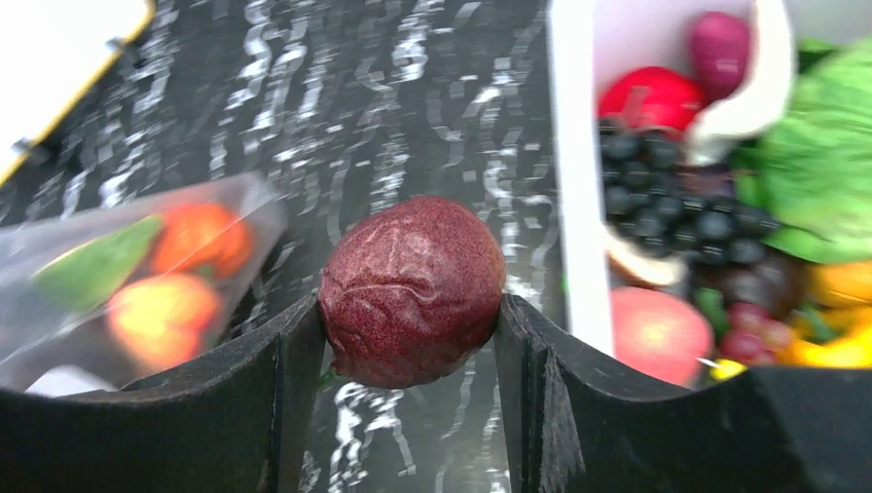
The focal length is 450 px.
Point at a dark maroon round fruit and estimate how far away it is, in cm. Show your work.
Pixel: (412, 276)
Opposite edges: (321, 312), (505, 271)
Apparent size = sqrt((505 - 321)^2 + (312 - 271)^2) = 189 px
Actual size: about 5.6 cm
Depth = focal length * actual size / apparent size = 450 * 5.6 / 189 = 13.3 cm
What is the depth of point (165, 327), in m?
0.318
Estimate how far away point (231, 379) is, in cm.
7.6
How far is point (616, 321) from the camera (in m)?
0.286
